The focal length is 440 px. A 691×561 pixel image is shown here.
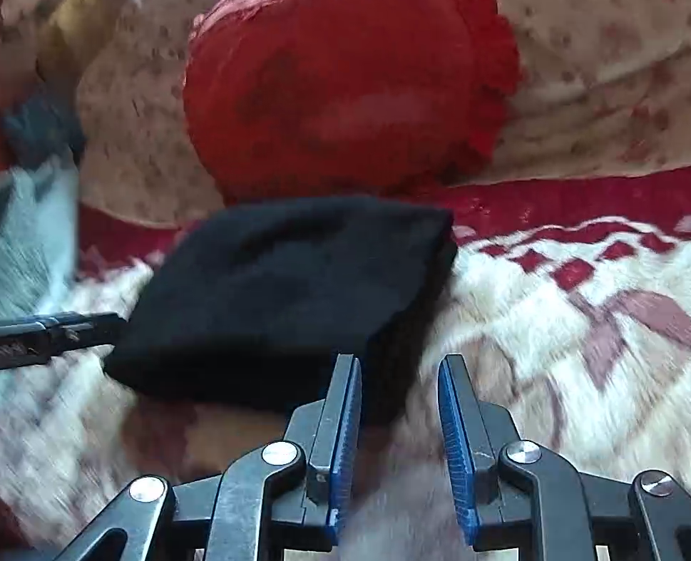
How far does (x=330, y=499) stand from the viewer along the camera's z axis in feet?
0.247

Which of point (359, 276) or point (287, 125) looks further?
point (287, 125)

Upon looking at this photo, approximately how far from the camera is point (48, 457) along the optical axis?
10.90 inches

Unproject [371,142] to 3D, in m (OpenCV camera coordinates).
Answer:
(0.025, -0.139, 0.430)

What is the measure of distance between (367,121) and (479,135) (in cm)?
11.7

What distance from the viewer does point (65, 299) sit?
519mm

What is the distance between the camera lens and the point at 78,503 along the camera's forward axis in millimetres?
235

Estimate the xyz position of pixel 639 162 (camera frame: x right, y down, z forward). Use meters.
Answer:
(0.309, -0.123, 0.377)

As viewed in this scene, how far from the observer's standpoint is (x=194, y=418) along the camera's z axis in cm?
24.0

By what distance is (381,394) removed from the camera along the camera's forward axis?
19.2 centimetres

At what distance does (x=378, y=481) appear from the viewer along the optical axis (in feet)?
0.569

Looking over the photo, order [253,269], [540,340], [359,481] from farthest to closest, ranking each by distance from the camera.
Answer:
[253,269]
[540,340]
[359,481]

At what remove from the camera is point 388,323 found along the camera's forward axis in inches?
7.49

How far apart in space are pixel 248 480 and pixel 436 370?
0.144m

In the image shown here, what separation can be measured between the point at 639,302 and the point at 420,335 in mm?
115

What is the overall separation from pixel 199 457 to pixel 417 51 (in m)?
0.386

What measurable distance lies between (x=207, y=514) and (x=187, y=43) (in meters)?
0.810

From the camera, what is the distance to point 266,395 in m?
0.212

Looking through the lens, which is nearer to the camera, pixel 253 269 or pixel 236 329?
pixel 236 329

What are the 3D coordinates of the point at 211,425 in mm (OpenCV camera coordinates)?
(-77, 82, 231)

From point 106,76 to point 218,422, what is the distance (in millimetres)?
915

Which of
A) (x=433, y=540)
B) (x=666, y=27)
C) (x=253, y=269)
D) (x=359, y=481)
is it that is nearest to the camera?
(x=433, y=540)

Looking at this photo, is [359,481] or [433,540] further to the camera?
[359,481]
